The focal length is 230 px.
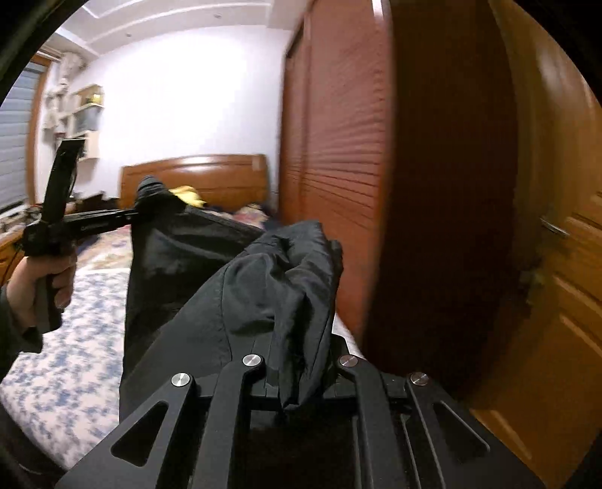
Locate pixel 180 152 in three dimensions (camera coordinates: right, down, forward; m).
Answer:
(-1.062, -0.920, 1.699)

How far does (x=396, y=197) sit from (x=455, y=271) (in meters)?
0.30

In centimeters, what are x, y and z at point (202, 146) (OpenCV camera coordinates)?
(-85.4, -95.6, 173.8)

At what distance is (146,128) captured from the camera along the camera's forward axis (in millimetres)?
1509

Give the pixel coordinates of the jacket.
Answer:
(278,275)

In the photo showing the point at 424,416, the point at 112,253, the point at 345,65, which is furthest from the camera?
the point at 112,253

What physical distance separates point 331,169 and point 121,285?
90.7 cm

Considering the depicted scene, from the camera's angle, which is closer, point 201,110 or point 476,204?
point 476,204

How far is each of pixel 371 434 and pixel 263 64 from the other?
2.32m

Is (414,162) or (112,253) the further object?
(112,253)

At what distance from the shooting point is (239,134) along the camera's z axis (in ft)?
5.82

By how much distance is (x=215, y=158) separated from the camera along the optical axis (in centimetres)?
177.9

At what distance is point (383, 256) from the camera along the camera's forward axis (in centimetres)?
52.3

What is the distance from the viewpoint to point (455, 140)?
16.14 inches

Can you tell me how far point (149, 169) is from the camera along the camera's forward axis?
163.3 cm

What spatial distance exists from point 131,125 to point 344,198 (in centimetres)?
210.6

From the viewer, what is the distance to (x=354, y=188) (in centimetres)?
57.0

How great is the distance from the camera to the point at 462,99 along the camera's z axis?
0.36m
